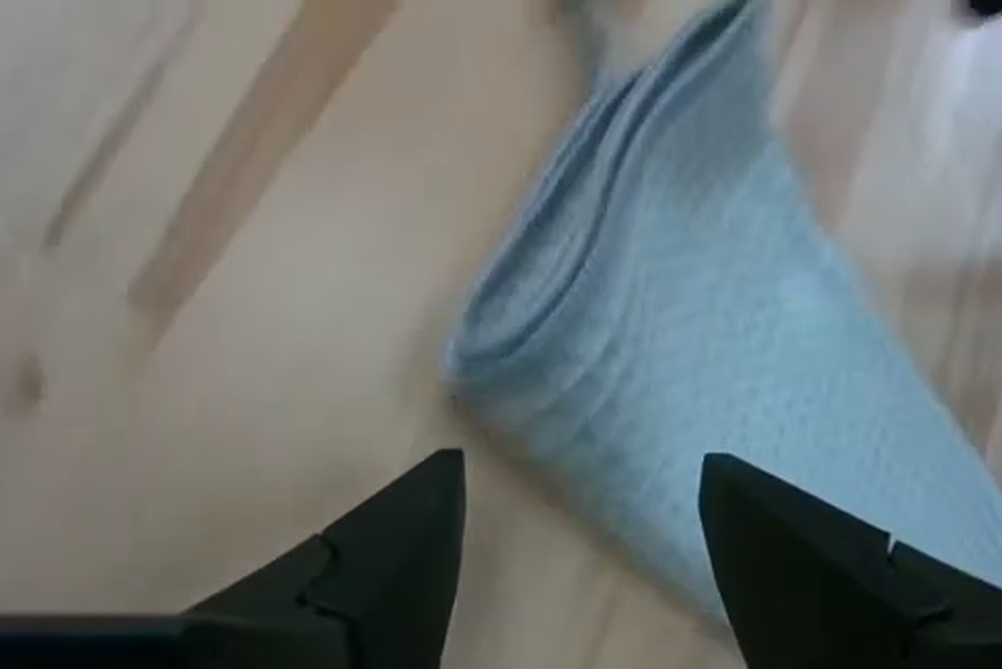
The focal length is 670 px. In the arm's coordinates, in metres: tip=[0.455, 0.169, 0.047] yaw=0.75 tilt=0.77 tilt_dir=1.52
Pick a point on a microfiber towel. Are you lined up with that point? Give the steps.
Microfiber towel: at (671, 338)
Going straight down, the gripper lands at: (482, 490)
Offset right in the picture ~ 0.049 m
Offset up in the picture ~ 0.036 m
Picture right, in the arm's axes = (cos(yaw), sin(yaw)) = (cos(0.75), sin(0.75)) = (0.732, 0.682)
Picture up, in the arm's axes = (-sin(yaw), cos(yaw)) = (-0.682, 0.732)
Move = offset right * picture right + offset up * picture up = 0.049 * (0.732, 0.682) + 0.036 * (-0.682, 0.732) = (0.011, 0.060) m
New position = tip + move = (0.455, 0.169) + (0.011, 0.060) = (0.466, 0.229) m
Distance to move = sqrt(0.011**2 + 0.060**2) = 0.061 m
Lined up (within 0.02 m)? 0.061 >= 0.02, so no
